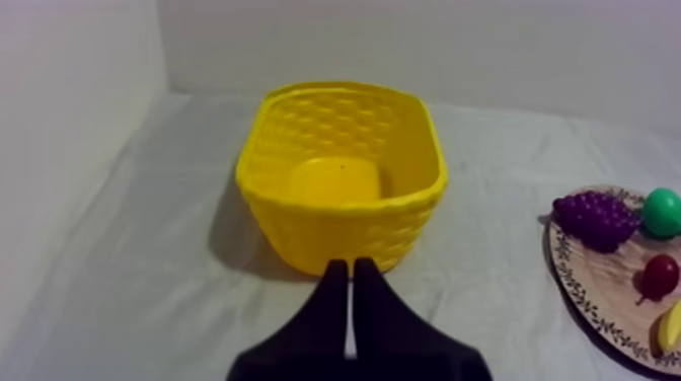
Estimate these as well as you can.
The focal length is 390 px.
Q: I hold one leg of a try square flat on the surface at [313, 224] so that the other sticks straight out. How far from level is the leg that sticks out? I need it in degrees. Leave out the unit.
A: 8
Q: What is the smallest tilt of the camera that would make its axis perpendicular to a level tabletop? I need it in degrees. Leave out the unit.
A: 50
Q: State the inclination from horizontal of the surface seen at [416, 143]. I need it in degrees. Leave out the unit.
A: 78
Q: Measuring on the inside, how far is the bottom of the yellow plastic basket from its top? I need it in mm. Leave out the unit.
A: 110
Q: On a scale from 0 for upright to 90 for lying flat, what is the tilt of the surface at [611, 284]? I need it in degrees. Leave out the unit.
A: 88
